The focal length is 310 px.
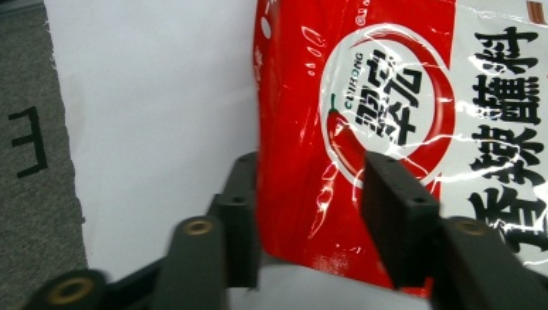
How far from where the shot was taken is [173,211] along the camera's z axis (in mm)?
127

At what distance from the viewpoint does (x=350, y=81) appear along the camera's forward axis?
139 mm

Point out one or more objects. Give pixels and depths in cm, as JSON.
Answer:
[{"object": "red sauce packet", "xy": [419, 132], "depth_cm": 13.3}]

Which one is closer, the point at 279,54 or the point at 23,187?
the point at 279,54

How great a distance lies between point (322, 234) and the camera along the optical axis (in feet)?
0.38

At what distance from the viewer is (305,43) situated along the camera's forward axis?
0.14 meters

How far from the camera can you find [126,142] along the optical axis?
141mm

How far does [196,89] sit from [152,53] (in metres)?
0.04

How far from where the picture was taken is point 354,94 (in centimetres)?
13.7

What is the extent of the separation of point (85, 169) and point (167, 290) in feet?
0.35

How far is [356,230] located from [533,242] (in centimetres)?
6.6

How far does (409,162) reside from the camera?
0.13 meters

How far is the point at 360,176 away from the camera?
0.12 m

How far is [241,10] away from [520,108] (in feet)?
0.49

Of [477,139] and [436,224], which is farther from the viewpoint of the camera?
[477,139]

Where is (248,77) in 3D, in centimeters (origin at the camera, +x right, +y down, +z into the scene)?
(-1.3, -3.9, 15.5)

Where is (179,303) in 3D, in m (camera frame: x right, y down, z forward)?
(-0.015, 0.023, 0.048)

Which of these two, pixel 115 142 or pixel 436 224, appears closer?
pixel 436 224
